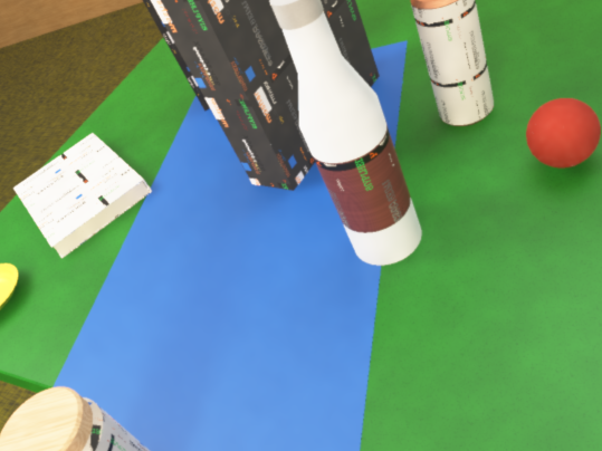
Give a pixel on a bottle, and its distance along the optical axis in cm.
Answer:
(346, 133), 42.9 cm

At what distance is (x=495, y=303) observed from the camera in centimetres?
45.6

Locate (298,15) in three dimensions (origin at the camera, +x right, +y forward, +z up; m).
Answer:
(-0.001, 0.386, 0.130)

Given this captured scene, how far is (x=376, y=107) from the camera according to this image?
43.7 centimetres

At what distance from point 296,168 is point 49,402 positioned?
33.1 cm

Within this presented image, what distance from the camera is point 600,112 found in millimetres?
555

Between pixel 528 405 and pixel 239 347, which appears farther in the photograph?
pixel 239 347

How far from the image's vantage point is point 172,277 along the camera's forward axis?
23.90 inches

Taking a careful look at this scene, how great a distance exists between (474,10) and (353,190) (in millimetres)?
207

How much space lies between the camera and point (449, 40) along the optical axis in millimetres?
542

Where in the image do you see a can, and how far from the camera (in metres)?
(454,48), 0.547 metres

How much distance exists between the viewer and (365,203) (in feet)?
1.549

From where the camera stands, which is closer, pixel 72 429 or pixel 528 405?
pixel 72 429

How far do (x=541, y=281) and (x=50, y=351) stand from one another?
0.447m

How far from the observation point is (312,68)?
0.410 metres

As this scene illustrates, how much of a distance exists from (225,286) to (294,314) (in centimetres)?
8.6

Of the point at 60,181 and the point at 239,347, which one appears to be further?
the point at 60,181

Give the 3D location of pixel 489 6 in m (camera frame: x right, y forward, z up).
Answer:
(0.227, 0.749, 0.264)

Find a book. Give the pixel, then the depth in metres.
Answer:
(80,193), 0.745 metres

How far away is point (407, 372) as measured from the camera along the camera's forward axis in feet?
1.449
